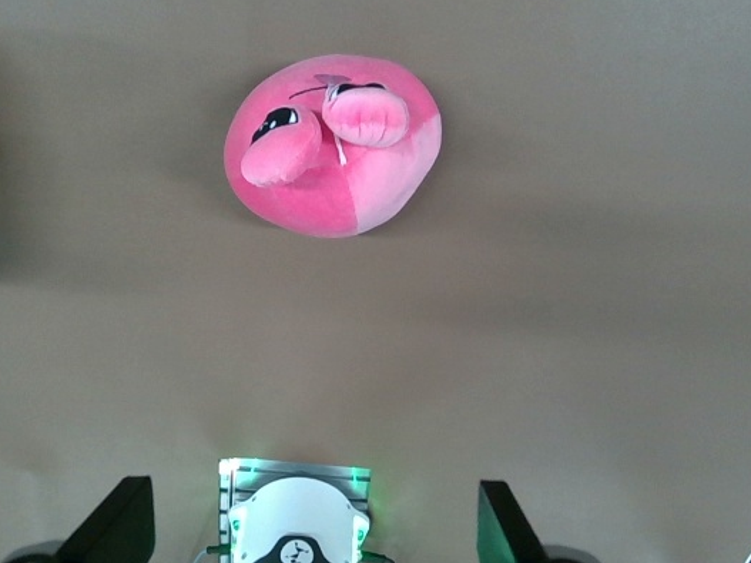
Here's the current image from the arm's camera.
Does the toy seen at <334, 140> measure less than 300 millimeters from side to side?
Answer:
yep
For this image, determine the depth of the toy seen at <334, 140>.
Answer:
The camera is 378 millimeters from the toy seen at <334, 140>.
